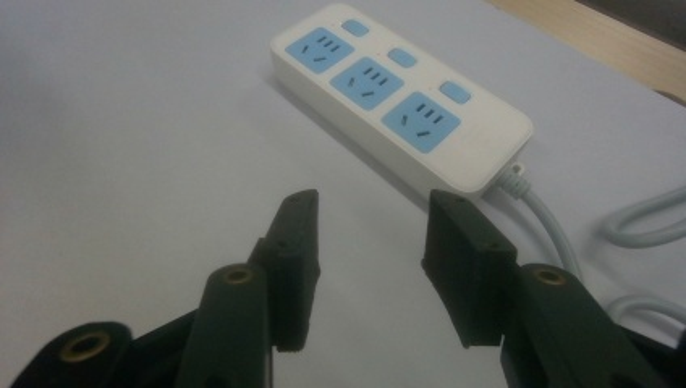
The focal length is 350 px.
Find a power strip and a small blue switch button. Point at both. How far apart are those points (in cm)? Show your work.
Power strip: at (439, 130), depth ~ 19.7 cm
Small blue switch button: at (351, 26), depth ~ 24.1 cm
Gap across the image ~ 9.2 cm
Depth gap = 24.1 - 19.7 = 4.4 cm
Distance = sqrt(gap across the image**2 + depth gap**2) = sqrt(9.2**2 + 4.4**2) = 10.2 cm
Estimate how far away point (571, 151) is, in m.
0.228
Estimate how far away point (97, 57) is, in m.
0.265
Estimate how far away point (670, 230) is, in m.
0.168
